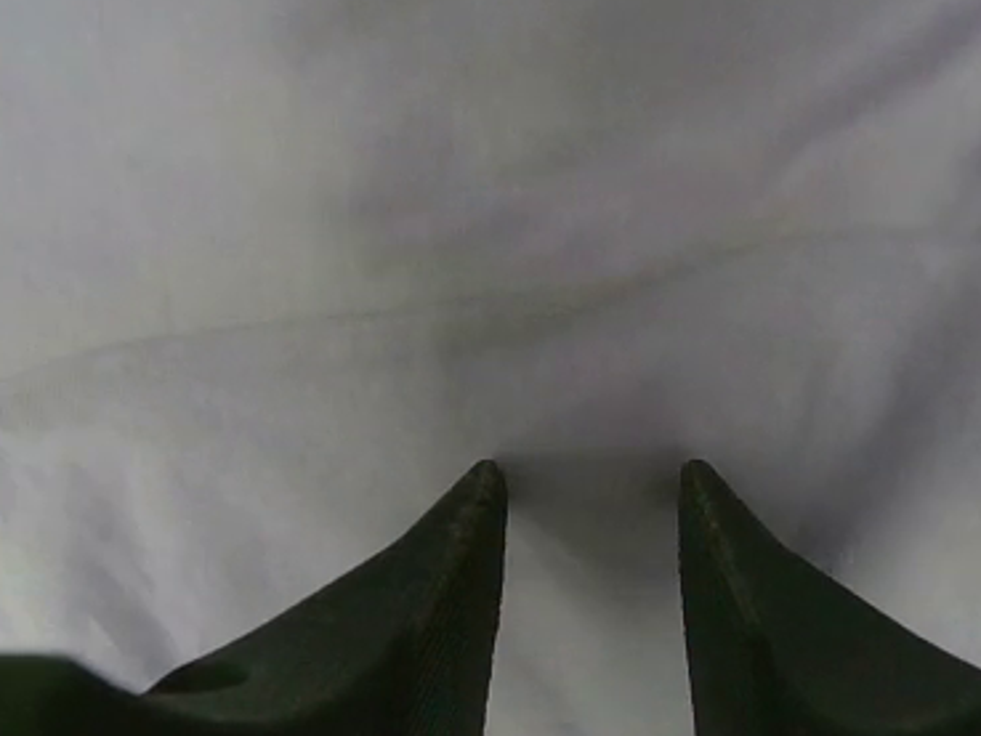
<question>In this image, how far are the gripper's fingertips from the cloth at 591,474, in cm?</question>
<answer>Looks like 0.3 cm.</answer>
